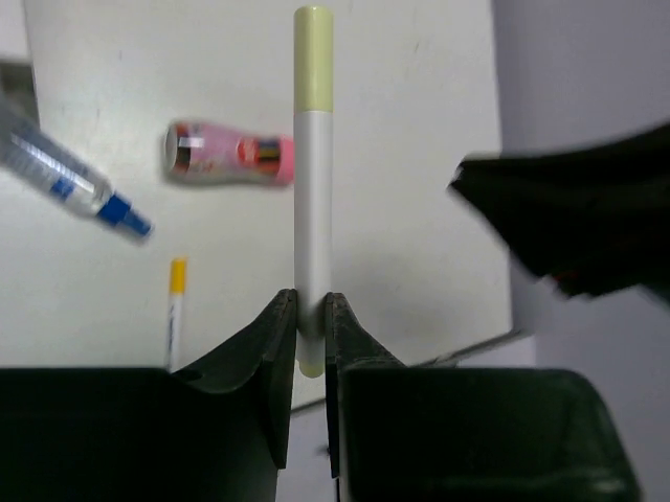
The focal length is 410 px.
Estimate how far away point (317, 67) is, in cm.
12.9
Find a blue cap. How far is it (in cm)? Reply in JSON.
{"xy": [117, 211], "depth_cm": 31.6}
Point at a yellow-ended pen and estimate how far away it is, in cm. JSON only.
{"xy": [178, 269], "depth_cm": 36.0}
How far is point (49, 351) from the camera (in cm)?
31.2
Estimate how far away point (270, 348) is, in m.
0.092
